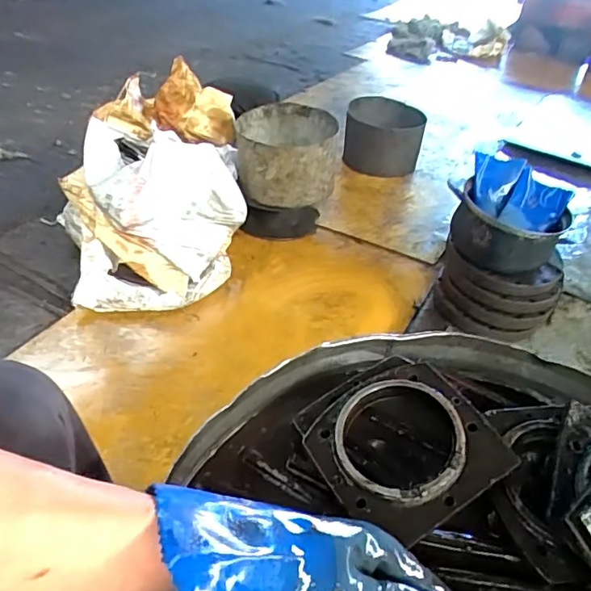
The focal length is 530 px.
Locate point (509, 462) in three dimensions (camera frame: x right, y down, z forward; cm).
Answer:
(19.0, 14.8, 47.4)

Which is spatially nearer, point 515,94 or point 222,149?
point 222,149

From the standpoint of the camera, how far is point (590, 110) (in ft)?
7.514

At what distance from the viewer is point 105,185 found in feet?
4.206

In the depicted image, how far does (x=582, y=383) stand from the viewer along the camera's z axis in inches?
23.42

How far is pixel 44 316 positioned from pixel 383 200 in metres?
1.049

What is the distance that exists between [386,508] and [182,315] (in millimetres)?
895

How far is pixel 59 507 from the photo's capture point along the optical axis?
1.064 ft

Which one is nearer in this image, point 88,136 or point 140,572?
point 140,572

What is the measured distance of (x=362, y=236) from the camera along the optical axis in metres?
1.548

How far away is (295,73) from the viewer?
8.639ft

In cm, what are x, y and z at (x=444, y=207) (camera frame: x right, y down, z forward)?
(45.6, -27.1, 163.2)

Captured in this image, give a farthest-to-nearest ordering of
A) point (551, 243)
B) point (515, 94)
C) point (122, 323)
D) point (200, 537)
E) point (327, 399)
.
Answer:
point (515, 94), point (122, 323), point (551, 243), point (327, 399), point (200, 537)

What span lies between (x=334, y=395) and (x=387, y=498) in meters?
0.127

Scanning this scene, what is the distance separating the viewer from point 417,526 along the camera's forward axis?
0.462m

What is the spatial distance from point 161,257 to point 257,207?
338mm

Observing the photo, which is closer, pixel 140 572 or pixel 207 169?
pixel 140 572

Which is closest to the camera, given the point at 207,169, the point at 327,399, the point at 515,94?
the point at 327,399

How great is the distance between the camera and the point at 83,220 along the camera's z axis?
132.9 centimetres

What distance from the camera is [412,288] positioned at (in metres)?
1.341

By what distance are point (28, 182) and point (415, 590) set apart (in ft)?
5.486

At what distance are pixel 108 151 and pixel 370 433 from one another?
105.7cm

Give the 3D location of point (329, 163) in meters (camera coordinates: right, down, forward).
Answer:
(0.091, -0.351, 1.419)
